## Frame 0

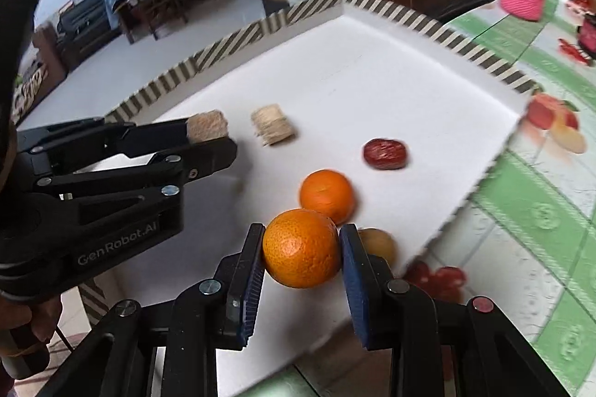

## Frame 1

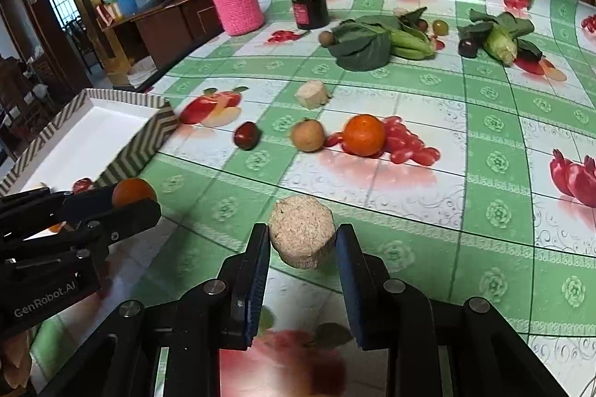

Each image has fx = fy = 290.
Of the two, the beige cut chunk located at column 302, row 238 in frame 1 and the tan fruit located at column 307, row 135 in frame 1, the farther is the tan fruit.
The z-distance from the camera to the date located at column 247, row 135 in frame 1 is 0.25m.
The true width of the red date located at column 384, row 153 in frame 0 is 0.02m.
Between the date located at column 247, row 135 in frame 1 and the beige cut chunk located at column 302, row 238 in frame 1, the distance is 0.15m.
